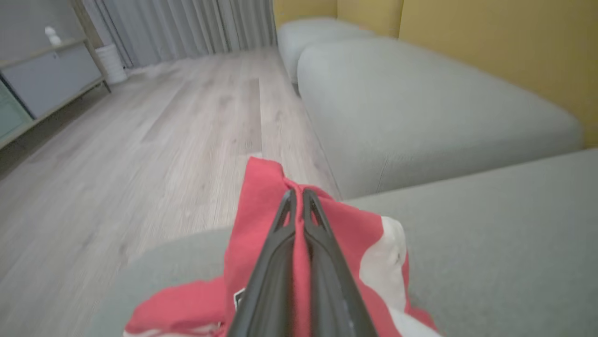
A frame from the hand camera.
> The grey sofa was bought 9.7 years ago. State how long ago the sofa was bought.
9.7 years ago
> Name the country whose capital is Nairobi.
Kenya
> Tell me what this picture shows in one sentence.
A dark gripper pinches a piece of red and white fabric over a grey upholstered seat, with a yellow backrest, wood flooring and grey curtains behind.
> Of the point at (435, 54) and the point at (450, 185), is the latter farther from the camera? Format: JSON
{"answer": false}
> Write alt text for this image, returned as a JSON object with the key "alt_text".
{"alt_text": "A gripper holding red and white fabric above a grey cushioned seat in a room with a wood floor"}
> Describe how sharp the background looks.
Slightly soft and blurry
> For this image, is the camera closer to the point at (444, 205) or not, when compared with the point at (171, 292)? Format: JSON
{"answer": false}
> Please compute the straight-line distance between the point at (444, 205) and the pale wood floor at (140, 141). (Unit: mm) Format: JSON
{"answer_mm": 1579}
> Need depth of the pale wood floor at (140, 141) from the camera. (Unit: mm) Format: JSON
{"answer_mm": 1354}
